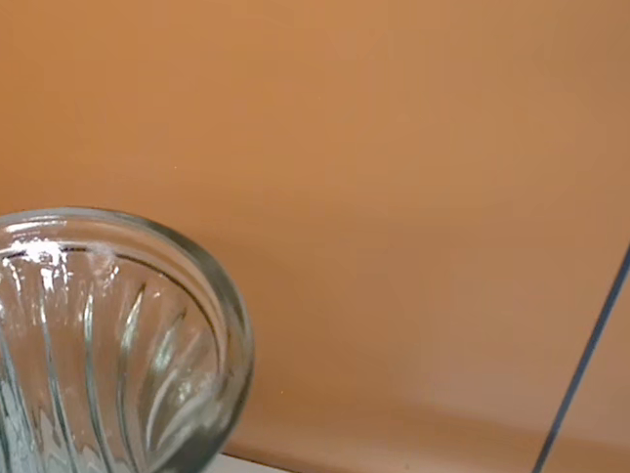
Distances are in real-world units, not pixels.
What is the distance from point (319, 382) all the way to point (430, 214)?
0.10 meters

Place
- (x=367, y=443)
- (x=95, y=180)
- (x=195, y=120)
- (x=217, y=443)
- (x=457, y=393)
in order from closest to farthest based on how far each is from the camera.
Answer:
(x=217, y=443)
(x=195, y=120)
(x=95, y=180)
(x=457, y=393)
(x=367, y=443)

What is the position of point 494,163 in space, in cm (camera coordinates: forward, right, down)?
(28.9, 5.9, -2.4)

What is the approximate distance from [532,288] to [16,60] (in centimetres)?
23.4

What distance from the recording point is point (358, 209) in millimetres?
303

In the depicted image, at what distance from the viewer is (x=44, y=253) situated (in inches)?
6.58

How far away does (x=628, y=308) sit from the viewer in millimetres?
316

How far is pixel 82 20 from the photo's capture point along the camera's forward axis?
0.27 m

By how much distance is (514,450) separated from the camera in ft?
1.20

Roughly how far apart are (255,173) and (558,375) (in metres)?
0.15

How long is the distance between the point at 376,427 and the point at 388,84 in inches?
6.81

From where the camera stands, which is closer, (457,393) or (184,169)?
(184,169)

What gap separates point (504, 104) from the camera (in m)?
0.28

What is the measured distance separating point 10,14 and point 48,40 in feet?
0.07

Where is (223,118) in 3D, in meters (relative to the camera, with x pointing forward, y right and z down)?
(0.286, -0.039, -0.046)

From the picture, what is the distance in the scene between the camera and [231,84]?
0.914 ft

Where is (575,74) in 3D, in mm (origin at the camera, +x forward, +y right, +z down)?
(270, 77, -48)

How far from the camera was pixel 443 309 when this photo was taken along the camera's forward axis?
0.33 metres

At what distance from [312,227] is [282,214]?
13 mm

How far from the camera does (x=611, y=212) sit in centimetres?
29.6

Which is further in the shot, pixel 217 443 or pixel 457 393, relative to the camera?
pixel 457 393

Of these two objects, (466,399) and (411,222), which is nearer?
(411,222)

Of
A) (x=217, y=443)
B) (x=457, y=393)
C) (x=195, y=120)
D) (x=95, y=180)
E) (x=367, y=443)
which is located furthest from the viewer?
(x=367, y=443)
